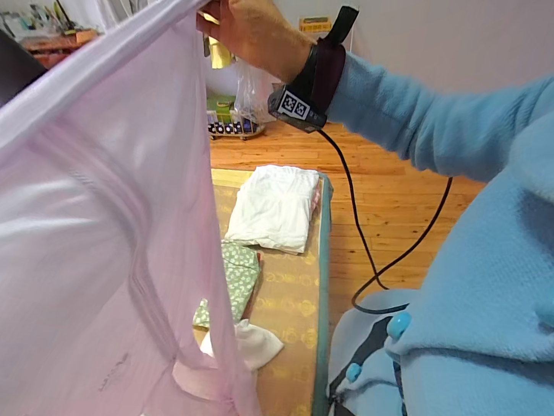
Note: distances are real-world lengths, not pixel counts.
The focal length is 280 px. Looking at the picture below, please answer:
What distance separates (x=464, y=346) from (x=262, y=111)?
86.32 inches

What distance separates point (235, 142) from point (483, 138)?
7.338 feet

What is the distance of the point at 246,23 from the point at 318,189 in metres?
0.878

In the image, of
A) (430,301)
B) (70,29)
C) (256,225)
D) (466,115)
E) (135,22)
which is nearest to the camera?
(430,301)

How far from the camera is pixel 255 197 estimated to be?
110.0 cm

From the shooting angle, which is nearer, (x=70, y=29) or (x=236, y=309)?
(x=236, y=309)

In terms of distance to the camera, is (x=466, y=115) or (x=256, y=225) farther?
(x=256, y=225)

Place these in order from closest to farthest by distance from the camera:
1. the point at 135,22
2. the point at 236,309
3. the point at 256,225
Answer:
the point at 135,22 → the point at 236,309 → the point at 256,225

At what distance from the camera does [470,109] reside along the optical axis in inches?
11.18

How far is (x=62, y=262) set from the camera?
0.188 metres

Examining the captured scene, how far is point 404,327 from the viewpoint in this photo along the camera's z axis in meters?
0.214

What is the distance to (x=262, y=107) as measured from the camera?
2148 millimetres

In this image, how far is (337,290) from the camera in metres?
1.407

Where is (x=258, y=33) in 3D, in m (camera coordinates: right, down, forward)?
(-0.019, -0.179, 0.289)

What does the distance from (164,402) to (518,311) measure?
614mm

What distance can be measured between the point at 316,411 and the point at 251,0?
85.0cm

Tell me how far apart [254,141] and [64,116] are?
219.4 cm

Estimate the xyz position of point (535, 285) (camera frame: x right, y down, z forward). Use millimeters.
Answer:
(139, 42, 152)

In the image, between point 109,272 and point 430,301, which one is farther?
point 109,272

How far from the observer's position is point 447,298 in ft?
0.605

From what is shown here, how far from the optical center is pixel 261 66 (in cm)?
31.9

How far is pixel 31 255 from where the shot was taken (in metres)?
0.173

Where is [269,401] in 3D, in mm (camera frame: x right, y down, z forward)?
(-17, 478, 697)
